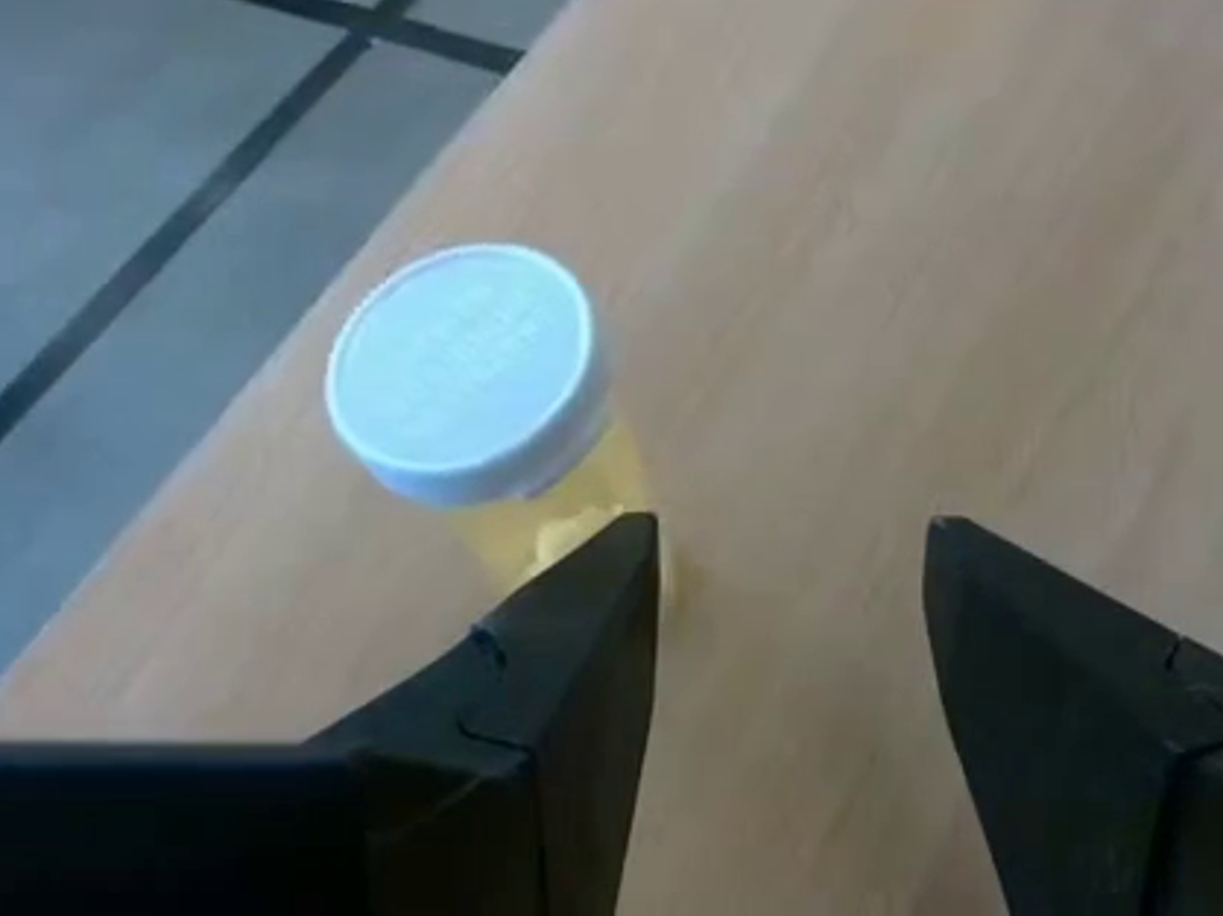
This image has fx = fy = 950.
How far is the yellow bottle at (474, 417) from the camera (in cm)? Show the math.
Physical size: about 2.3 cm
Edge pixels: (379, 475), (600, 343)
Size in the image = sqrt((600 - 379)^2 + (475 - 343)^2) = 257 px
Distance = focal length * physical size / size in the image = 950 * 2.3 / 257 = 8.5 cm
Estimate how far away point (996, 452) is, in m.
0.14
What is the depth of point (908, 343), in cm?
15.5
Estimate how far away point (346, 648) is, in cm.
14.0
